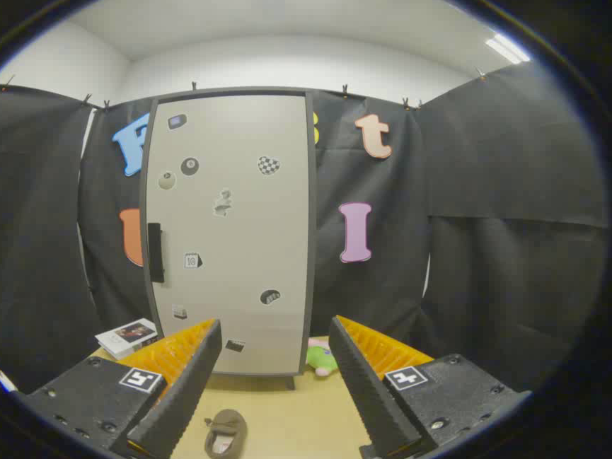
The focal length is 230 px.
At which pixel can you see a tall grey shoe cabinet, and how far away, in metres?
[231,230], 0.469 metres

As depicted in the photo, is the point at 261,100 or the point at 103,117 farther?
the point at 103,117

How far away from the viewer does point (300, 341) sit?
51.2cm

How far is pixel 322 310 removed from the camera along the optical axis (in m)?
1.06

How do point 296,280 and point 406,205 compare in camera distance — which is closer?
point 296,280

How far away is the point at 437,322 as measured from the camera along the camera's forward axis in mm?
940

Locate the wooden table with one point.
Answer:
(297, 417)

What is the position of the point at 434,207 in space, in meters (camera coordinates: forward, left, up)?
(1.034, -0.667, 0.128)

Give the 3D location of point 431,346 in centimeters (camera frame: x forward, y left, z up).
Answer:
(92.1, -71.7, -70.4)

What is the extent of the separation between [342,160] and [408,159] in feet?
1.23

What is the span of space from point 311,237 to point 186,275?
302mm

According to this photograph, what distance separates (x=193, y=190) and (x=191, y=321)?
365 millimetres

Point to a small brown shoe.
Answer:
(226, 435)

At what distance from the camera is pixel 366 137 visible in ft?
3.41

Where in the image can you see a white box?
(129, 337)

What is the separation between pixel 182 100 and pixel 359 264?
3.380 feet

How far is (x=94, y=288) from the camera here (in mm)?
748

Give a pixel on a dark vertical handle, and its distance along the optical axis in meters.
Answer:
(156, 252), 0.441 meters

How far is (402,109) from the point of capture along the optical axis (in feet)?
3.46

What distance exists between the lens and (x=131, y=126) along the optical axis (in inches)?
31.11

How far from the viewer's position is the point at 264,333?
496 mm
